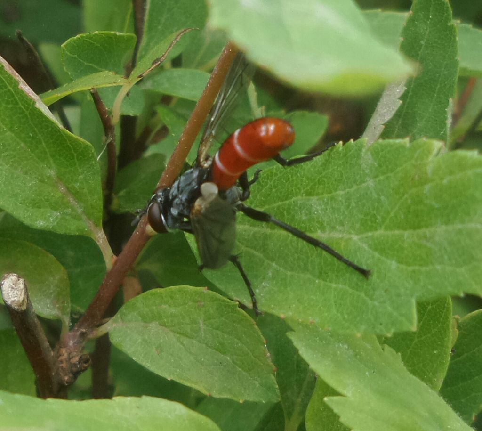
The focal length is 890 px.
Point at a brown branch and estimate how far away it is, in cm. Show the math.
Position in the image: (141, 229)
Edges: (74, 349), (235, 48)
Span in the image = sqrt((235 - 74)**2 + (349 - 48)**2) = 341 px
Actual span ~ 2.1 cm
Depth = focal length * actual span / span in the image = 890 * 2.1 / 341 = 5.5 cm
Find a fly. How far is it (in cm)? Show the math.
Position in the image: (228, 183)
Edges: (209, 268), (252, 67)
Span in the image = sqrt((252 - 209)**2 + (268 - 67)**2) = 206 px
Actual span ~ 1.3 cm
Depth = focal length * actual span / span in the image = 890 * 1.3 / 206 = 5.6 cm
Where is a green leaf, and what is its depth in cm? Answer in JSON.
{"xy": [196, 343], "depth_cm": 5.1}
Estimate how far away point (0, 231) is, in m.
0.058
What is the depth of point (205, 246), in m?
0.052
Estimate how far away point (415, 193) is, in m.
0.046
